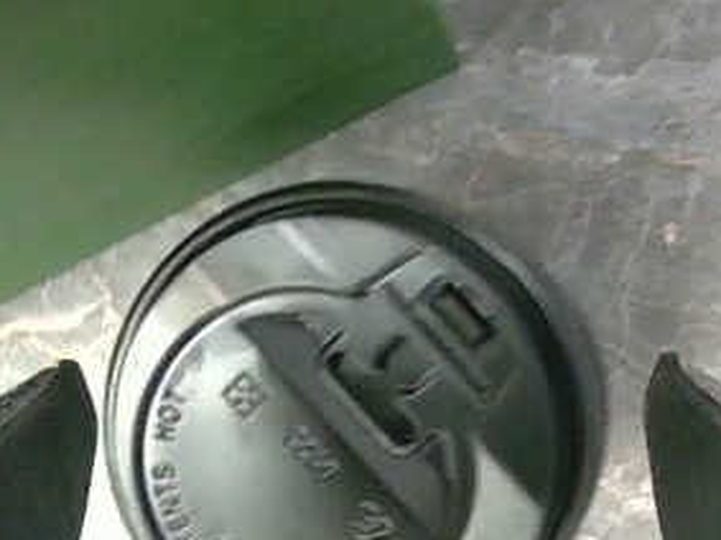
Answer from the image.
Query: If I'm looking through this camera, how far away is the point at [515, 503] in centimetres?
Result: 17.9 cm.
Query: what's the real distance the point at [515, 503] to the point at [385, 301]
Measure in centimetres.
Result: Estimated: 3.9 cm.
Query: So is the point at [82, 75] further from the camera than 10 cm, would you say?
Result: yes
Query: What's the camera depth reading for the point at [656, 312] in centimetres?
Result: That's 27.8 cm.
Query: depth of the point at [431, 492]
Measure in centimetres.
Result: 18.2 cm, roughly.
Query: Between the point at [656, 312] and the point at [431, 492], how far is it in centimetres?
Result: Looks like 11.8 cm.
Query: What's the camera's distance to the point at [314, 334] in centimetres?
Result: It's 18.6 cm away.
